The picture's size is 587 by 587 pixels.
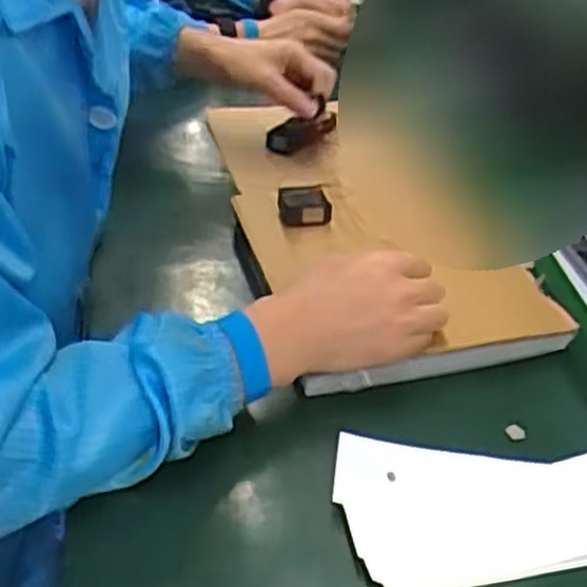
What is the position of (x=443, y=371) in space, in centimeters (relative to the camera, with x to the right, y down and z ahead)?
(11.1, 5.8, 60.0)

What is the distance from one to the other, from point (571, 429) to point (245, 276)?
0.308 metres

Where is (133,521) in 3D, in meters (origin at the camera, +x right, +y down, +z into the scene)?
(-0.095, 0.135, 0.477)

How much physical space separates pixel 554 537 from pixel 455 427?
0.330 feet

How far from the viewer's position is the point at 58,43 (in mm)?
505

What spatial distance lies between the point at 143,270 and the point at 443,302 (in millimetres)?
272

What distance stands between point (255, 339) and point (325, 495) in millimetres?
107

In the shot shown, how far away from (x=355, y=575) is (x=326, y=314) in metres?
0.169

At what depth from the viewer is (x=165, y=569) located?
0.455 m

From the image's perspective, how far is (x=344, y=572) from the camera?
1.470 feet

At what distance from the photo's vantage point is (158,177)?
2.870 ft

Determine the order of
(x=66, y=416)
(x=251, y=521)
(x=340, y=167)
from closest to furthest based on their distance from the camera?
(x=66, y=416) < (x=251, y=521) < (x=340, y=167)

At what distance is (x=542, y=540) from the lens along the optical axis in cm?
47.0

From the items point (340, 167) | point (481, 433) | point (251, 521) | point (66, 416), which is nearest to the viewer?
point (66, 416)

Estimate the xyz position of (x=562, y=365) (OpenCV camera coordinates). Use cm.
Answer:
(20.3, 5.4, 61.0)

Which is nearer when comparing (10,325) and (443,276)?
(10,325)

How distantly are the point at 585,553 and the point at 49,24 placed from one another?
1.462 ft

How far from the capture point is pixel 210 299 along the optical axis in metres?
0.670

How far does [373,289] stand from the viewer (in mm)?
547

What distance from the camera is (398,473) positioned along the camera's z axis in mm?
501

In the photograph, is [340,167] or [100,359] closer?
[100,359]

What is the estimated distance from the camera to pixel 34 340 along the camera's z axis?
458mm
